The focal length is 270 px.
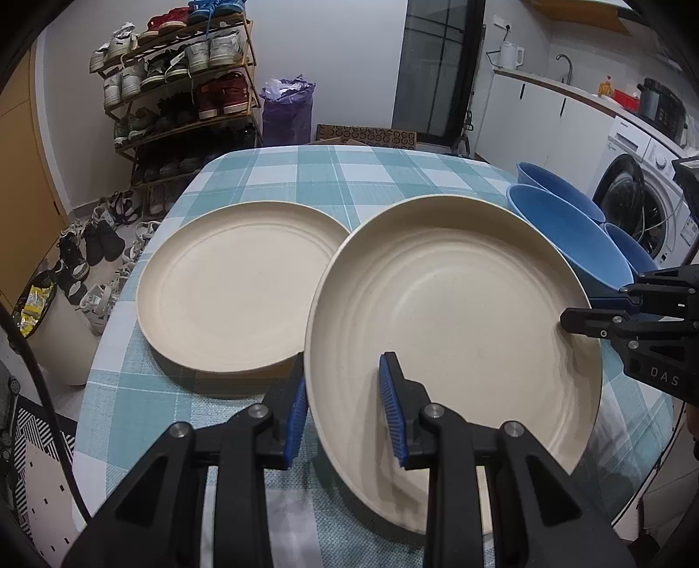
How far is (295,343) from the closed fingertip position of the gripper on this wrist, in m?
0.069

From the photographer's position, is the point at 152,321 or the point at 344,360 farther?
the point at 152,321

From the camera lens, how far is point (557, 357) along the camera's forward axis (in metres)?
0.138

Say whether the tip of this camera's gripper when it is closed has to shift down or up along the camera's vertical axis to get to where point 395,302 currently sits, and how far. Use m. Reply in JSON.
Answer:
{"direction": "up", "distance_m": 0.028}

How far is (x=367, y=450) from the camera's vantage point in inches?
4.15

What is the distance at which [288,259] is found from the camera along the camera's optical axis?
24.4 centimetres

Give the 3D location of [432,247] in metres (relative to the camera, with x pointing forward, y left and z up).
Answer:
(0.160, -0.053, 0.027)

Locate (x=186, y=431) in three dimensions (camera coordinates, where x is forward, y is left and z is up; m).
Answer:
(0.062, 0.049, -0.043)

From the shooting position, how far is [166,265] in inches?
8.37

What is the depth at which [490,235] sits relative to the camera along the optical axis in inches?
6.58

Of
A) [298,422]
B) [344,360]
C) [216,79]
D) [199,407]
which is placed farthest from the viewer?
[216,79]

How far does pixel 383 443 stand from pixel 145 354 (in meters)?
0.187

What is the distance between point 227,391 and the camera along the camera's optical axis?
158mm

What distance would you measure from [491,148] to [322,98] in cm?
138.6

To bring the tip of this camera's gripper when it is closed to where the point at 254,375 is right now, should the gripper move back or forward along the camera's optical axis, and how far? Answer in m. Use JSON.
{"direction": "forward", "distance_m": 0.038}

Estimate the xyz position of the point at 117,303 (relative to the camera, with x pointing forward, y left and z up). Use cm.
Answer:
(19.2, 22.8, -1.3)

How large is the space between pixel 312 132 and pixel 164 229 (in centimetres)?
106.6

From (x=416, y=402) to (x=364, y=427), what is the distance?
40 mm

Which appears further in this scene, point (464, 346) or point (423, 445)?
point (464, 346)

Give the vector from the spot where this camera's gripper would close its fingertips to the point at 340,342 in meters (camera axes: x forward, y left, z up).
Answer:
(-0.005, 0.003, 0.010)

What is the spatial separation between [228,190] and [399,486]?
39.6 cm

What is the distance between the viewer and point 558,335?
0.476ft

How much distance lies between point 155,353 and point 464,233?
24.5 centimetres

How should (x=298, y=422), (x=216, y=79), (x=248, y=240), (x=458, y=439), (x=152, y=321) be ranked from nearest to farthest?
(x=458, y=439)
(x=298, y=422)
(x=152, y=321)
(x=248, y=240)
(x=216, y=79)

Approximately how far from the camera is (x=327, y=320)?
12.4 centimetres

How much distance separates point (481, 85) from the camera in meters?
1.404

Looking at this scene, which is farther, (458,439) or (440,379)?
(440,379)
